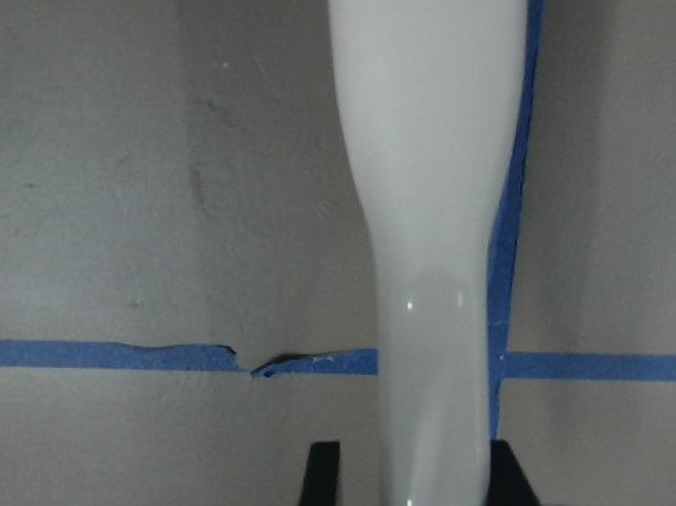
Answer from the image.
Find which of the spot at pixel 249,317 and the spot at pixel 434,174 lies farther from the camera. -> The spot at pixel 249,317
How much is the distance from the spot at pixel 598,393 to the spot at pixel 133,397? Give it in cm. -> About 16 centimeters
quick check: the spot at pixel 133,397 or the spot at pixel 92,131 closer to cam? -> The spot at pixel 92,131
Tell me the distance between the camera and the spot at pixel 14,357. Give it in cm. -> About 22 centimeters
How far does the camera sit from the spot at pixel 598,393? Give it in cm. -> About 21 centimeters
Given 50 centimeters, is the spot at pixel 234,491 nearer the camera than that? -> Yep
